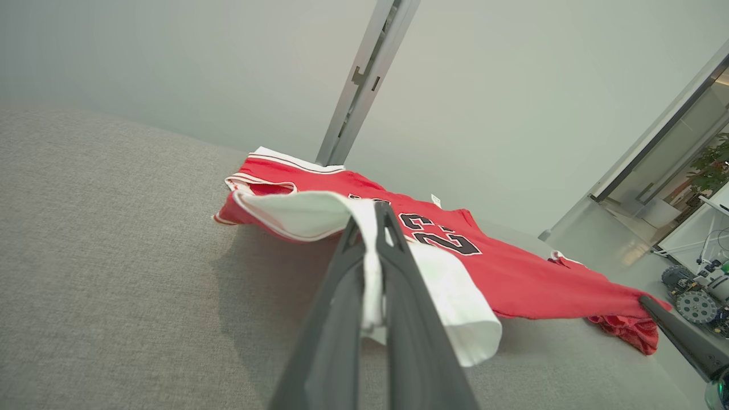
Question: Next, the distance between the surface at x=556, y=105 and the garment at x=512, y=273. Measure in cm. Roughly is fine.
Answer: 72 centimeters.

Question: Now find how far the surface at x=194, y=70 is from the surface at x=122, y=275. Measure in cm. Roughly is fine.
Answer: 51 centimeters.

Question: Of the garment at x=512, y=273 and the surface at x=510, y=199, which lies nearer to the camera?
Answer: The garment at x=512, y=273.

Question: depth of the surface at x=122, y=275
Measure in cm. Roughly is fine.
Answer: 20 centimeters.

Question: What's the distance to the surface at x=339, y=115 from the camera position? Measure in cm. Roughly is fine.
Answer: 68 centimeters.

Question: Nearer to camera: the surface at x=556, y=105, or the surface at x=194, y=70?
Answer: The surface at x=194, y=70.

